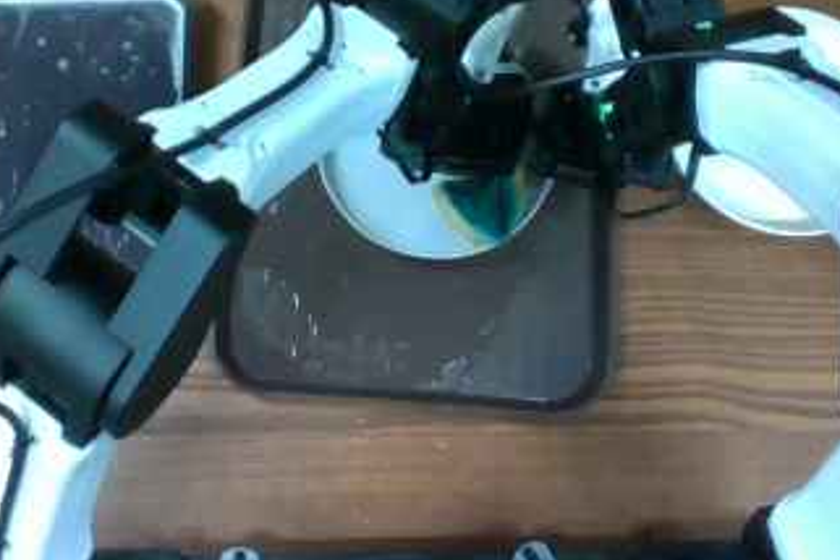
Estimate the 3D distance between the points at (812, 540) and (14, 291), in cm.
44.2
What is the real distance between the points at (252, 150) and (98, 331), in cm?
10.3
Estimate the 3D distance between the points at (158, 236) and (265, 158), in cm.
5.9
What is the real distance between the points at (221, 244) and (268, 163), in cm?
6.4
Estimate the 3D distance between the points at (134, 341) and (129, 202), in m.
0.07
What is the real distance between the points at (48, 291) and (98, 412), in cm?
5.6
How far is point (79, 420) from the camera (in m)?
0.52
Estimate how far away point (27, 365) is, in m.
0.52
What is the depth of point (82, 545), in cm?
68.1
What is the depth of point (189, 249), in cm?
48.5
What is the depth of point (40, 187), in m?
0.50
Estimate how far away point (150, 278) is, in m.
0.49
